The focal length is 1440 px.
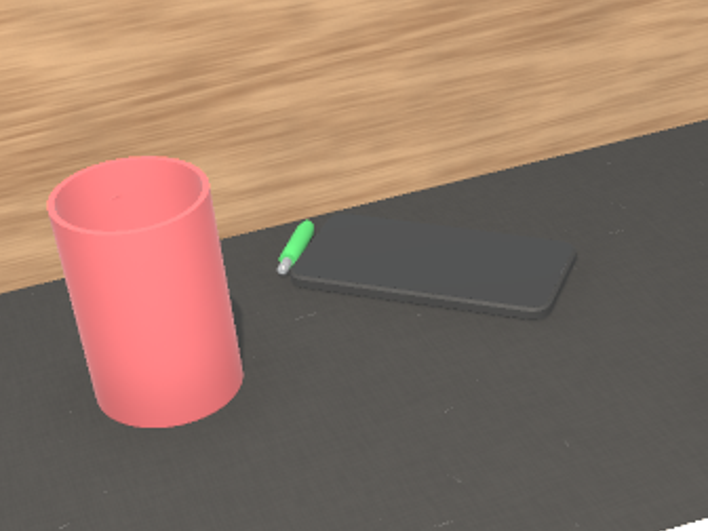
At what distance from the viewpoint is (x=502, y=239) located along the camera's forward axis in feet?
2.669

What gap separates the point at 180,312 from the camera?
679 millimetres

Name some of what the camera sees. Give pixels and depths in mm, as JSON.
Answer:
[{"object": "mug", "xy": [148, 289], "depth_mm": 668}]

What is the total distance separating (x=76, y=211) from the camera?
0.706 meters

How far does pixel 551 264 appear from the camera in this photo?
2.580 feet
